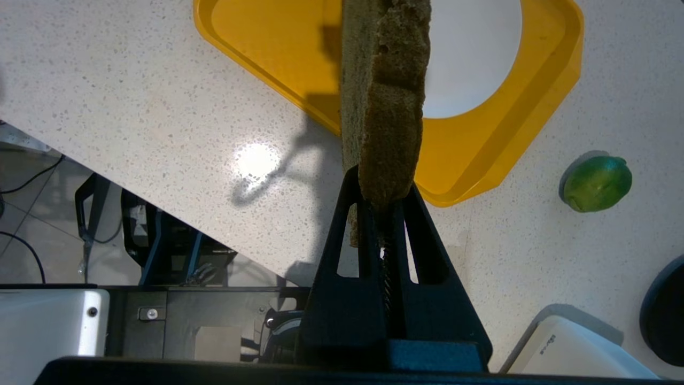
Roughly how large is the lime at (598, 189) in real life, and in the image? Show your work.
Physical size ≈ 6.5 cm
Edge pixels: (584, 161), (607, 207)
Apparent size = √((607 − 584)² + (207 − 161)²) = 51 px
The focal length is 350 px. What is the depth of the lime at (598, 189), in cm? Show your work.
Distance from the camera = focal length × physical size ÷ apparent size = 350 × 6.5 ÷ 51 = 44.6 cm
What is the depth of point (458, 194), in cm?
44.6
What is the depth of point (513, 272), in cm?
50.3
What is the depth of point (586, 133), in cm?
47.0
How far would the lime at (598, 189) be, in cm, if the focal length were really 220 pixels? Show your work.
Distance from the camera = focal length × physical size ÷ apparent size = 220 × 6.5 ÷ 51 = 28.0 cm
